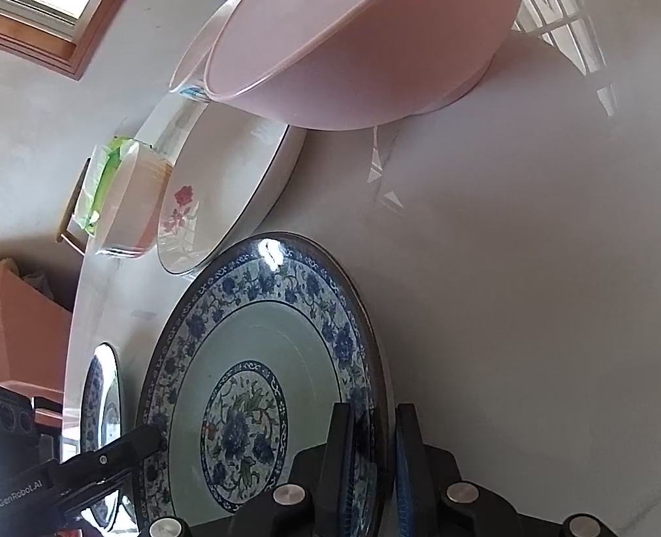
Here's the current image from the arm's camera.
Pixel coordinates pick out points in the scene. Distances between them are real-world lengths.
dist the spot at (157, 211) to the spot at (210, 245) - 3.3 inches.
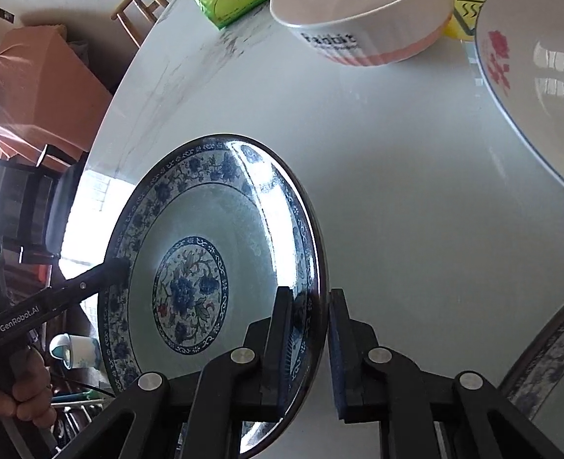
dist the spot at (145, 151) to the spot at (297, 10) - 9.6 inches.
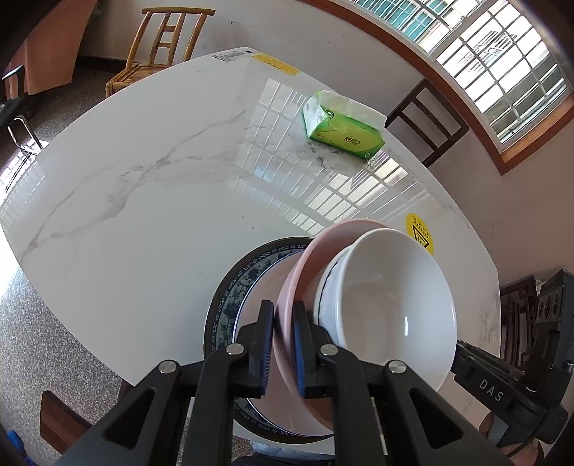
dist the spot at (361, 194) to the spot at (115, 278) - 13.5 inches.
